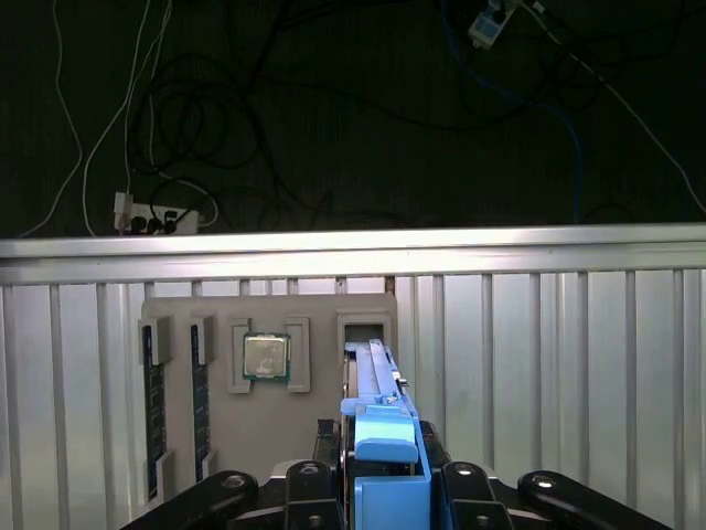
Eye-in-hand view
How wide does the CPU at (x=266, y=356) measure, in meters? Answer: 0.036
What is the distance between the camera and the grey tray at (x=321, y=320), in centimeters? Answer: 34.8
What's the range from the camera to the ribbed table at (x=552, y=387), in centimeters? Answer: 35.8
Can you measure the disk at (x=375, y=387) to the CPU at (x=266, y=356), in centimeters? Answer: 18.5
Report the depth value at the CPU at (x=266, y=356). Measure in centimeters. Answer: 33.8
